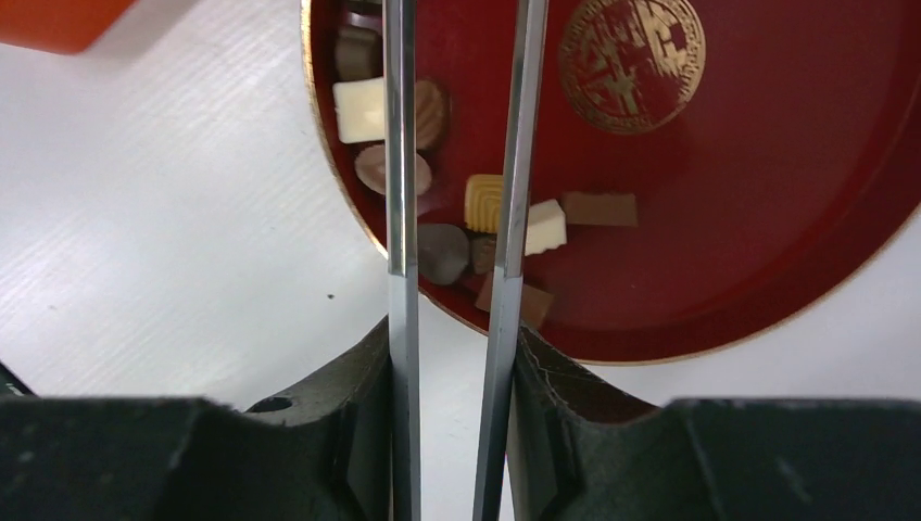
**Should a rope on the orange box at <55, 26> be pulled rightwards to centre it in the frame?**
yes

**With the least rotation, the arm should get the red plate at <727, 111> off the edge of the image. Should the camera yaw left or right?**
left

